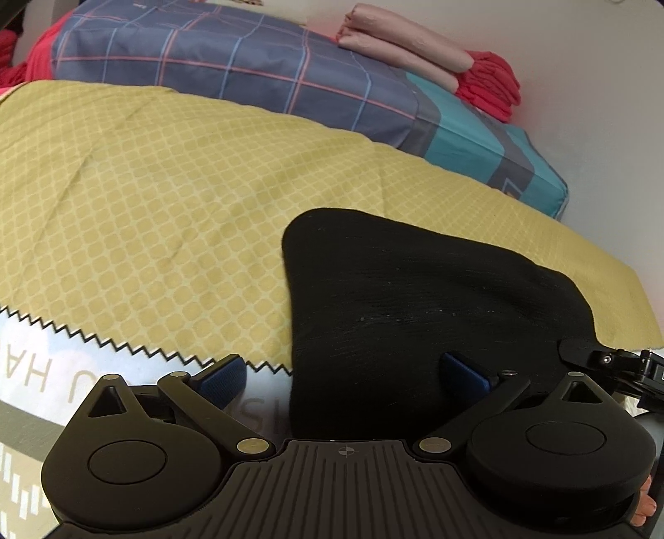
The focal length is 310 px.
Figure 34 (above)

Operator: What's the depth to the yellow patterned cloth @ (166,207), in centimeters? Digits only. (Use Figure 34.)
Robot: 16.9
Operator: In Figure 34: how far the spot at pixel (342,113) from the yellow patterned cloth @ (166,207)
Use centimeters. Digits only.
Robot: 59.4
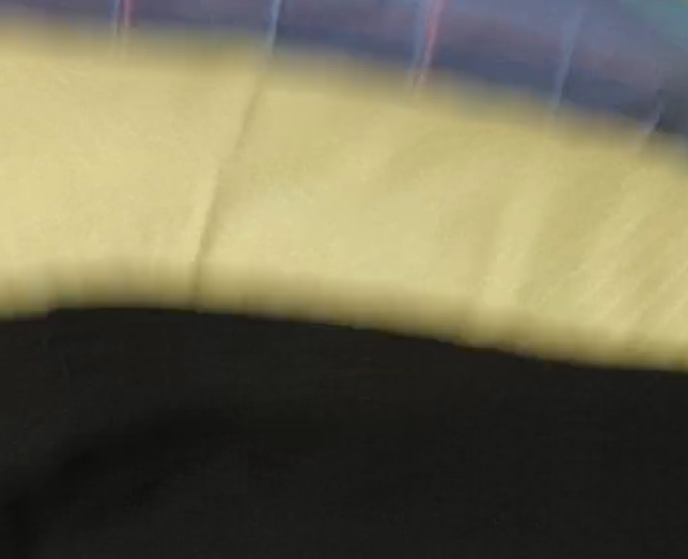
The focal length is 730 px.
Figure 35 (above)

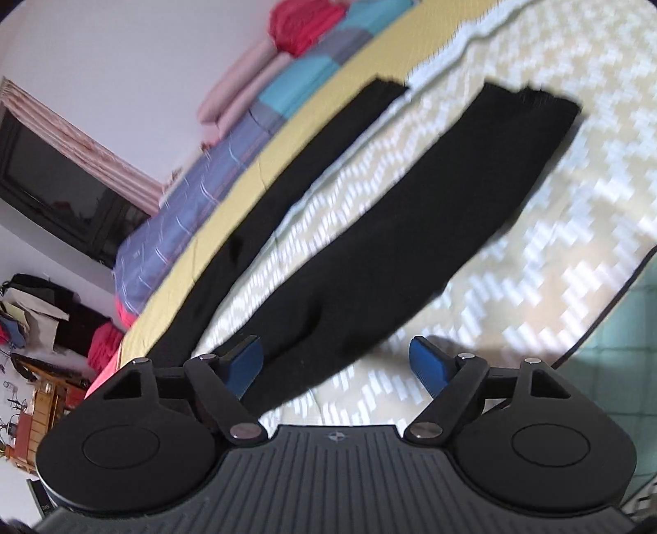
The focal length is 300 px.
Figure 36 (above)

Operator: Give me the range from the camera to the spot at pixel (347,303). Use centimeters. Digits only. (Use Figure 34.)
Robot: 15.3
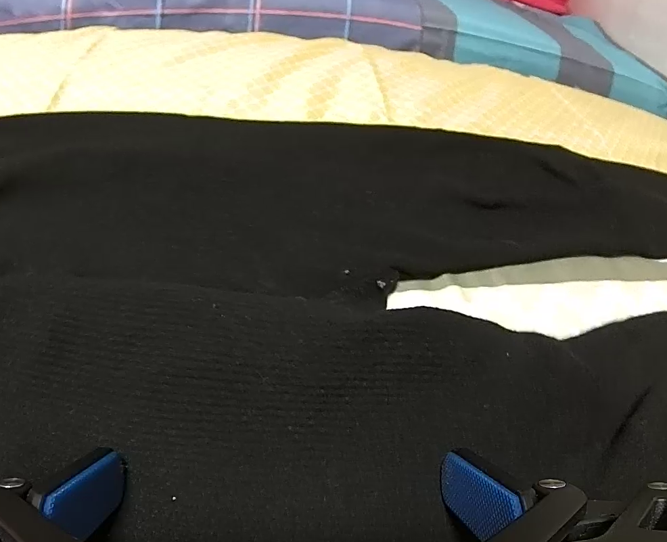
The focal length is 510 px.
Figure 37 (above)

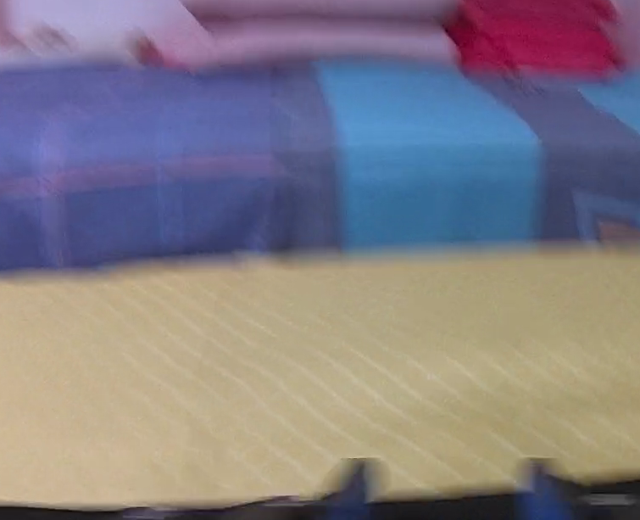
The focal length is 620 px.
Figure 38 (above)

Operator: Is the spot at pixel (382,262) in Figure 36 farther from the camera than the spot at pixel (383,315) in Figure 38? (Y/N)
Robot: N
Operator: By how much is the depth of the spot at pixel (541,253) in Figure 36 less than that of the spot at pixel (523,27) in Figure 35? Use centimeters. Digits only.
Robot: 64.7
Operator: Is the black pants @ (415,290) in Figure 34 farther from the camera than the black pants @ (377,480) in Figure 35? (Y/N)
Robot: N
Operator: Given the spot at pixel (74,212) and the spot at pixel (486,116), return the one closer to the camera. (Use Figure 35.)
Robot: spot at pixel (74,212)
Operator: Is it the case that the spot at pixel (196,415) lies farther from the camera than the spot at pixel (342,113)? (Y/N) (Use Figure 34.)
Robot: N
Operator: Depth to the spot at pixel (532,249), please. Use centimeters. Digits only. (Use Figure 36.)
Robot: 12.7
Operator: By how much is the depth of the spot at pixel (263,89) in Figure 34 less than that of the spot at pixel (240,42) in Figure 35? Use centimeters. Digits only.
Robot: 17.6
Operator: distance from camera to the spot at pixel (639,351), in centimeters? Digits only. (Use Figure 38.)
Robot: 26.6
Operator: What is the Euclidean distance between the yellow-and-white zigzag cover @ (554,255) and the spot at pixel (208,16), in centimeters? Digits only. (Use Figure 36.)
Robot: 169.3
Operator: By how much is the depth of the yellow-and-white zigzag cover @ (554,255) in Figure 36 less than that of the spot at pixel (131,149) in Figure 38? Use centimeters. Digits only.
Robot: 64.0
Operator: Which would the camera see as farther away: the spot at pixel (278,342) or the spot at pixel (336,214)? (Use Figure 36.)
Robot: spot at pixel (336,214)
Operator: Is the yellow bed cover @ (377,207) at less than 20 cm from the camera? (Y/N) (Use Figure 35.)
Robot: N
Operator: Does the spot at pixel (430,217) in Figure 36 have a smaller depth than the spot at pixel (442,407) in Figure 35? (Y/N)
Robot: Y
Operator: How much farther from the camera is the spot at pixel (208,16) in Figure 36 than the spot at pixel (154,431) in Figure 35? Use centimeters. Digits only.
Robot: 85.3
